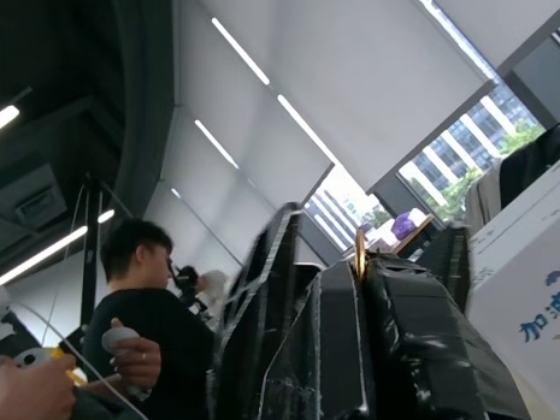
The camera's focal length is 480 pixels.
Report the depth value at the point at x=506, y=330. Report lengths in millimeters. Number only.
271
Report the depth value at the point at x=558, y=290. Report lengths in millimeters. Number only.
264
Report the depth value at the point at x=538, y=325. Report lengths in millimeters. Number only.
266
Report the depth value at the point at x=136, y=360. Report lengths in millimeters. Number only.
859
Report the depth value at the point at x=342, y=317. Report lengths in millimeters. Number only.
67
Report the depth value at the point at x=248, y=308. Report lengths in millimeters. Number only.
112
